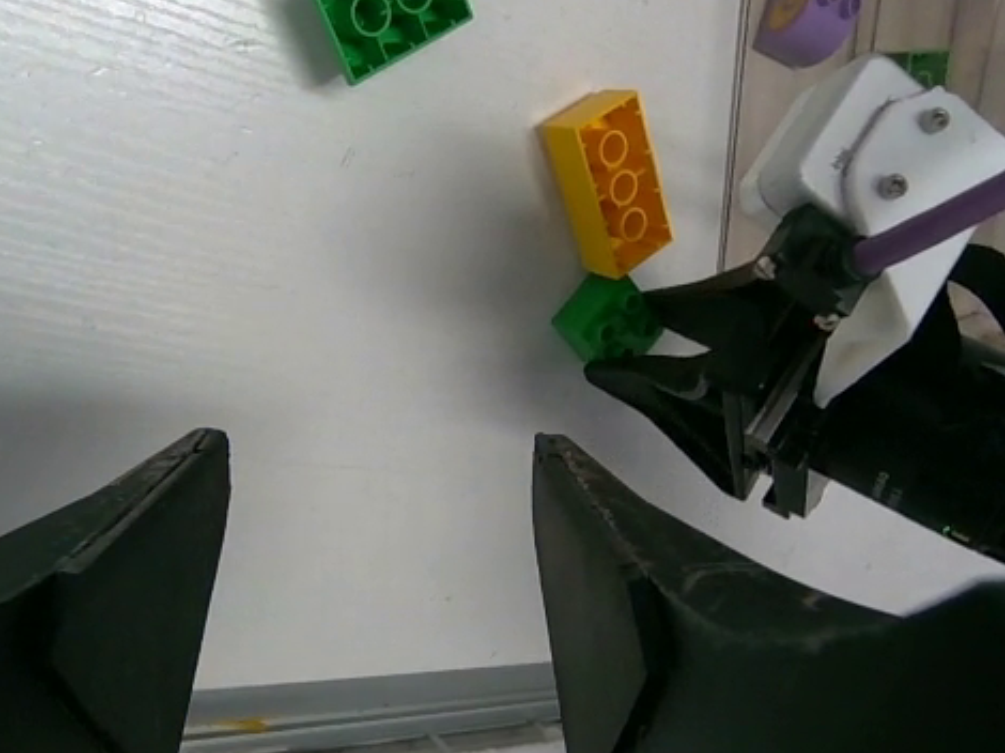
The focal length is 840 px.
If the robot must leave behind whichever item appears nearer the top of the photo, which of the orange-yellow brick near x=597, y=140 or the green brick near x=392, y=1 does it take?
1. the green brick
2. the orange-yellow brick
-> 2
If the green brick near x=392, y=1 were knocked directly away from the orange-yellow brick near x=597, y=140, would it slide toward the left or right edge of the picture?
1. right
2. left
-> 2
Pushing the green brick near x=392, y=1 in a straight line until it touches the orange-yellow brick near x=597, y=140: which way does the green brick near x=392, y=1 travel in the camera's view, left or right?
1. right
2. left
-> 1
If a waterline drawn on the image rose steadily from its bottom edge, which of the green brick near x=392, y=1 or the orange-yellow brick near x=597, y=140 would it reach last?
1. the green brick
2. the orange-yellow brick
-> 1
